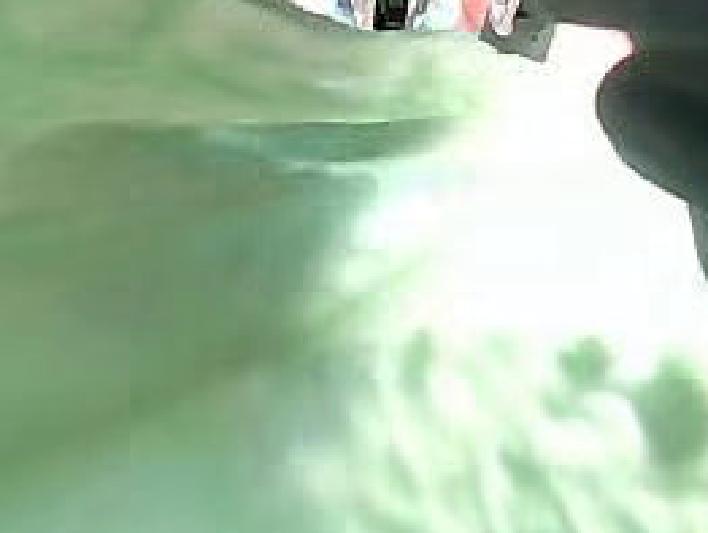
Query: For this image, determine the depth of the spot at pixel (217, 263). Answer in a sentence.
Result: From the viewpoint of this photo, the spot at pixel (217, 263) is 0.134 meters away.
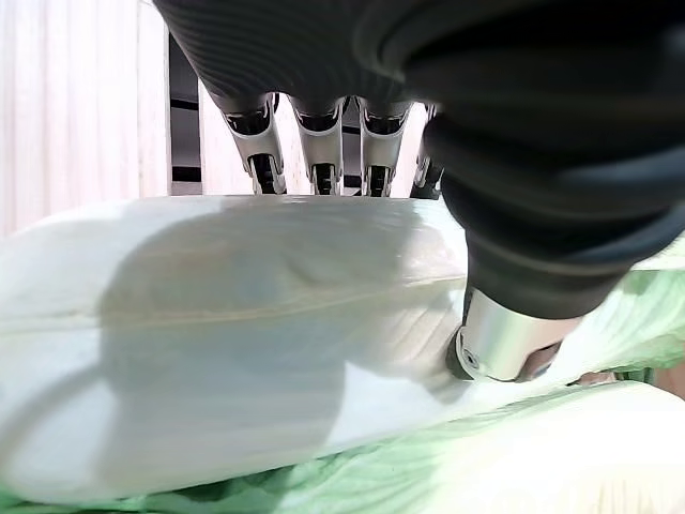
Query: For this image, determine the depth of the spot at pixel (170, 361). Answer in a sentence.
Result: From the viewpoint of this photo, the spot at pixel (170, 361) is 0.082 meters away.
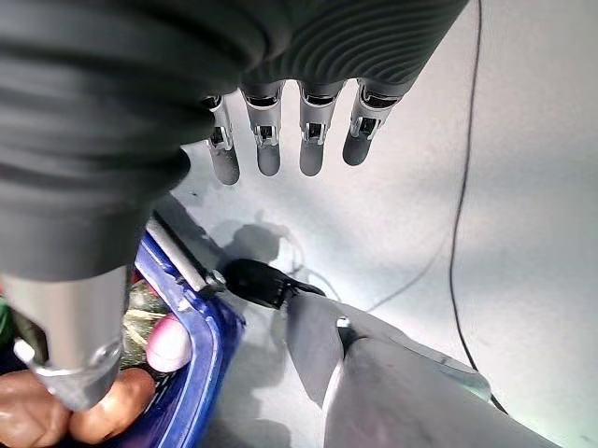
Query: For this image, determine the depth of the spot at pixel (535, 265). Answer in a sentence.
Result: From the viewpoint of this photo, the spot at pixel (535, 265) is 0.573 meters away.
